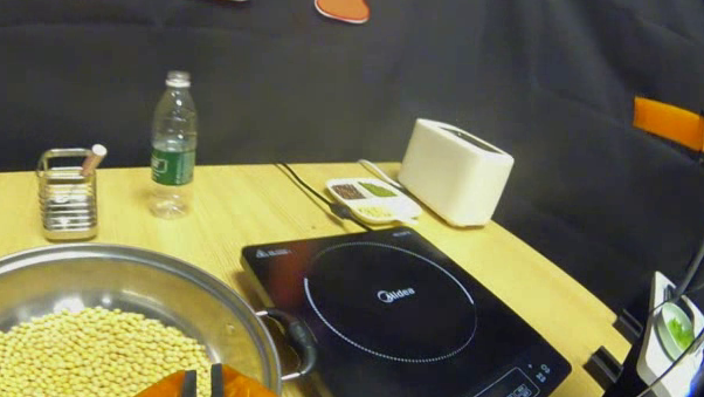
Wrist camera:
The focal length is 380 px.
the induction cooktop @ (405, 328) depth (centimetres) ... 34
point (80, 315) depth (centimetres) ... 25
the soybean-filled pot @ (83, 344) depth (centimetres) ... 23
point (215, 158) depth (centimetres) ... 78
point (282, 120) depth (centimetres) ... 82
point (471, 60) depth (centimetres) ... 97
